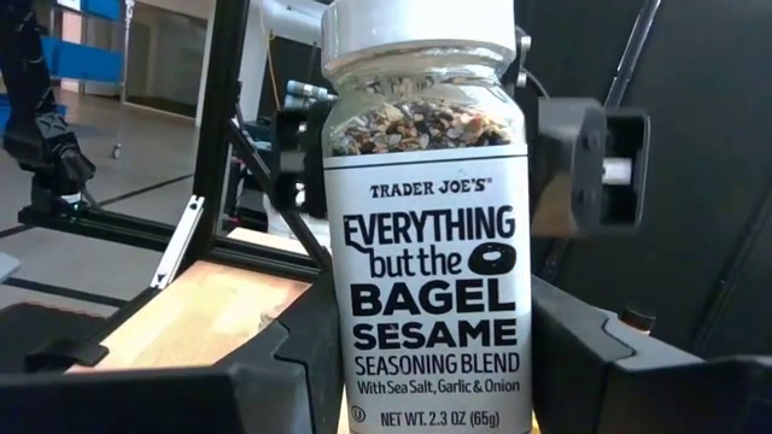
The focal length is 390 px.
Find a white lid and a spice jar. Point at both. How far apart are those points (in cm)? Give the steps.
White lid: at (368, 25), depth ~ 7.6 cm
Spice jar: at (427, 209), depth ~ 7.7 cm
Difference across the image ~ 3.8 cm
Depth difference = 7.7 - 7.6 = 0.1 cm
Straight-line distance = sqrt(difference across the image**2 + depth difference**2) = sqrt(3.8**2 + 0.1**2) = 3.8 cm
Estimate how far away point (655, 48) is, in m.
1.171
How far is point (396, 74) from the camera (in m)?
0.079
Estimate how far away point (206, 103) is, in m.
0.574
